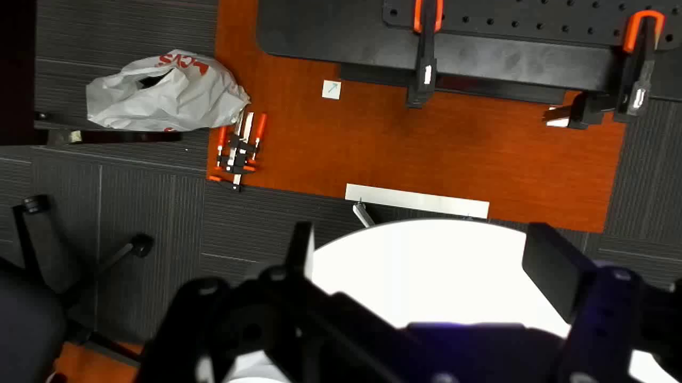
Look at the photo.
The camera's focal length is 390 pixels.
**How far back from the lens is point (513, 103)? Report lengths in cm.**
116.3 cm.

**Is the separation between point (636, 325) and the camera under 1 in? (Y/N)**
N.

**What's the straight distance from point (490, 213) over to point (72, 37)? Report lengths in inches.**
56.0 in.

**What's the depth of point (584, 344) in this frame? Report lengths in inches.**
3.1 in.

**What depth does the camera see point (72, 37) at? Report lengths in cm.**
123.1 cm.

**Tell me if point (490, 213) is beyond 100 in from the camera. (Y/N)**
N.

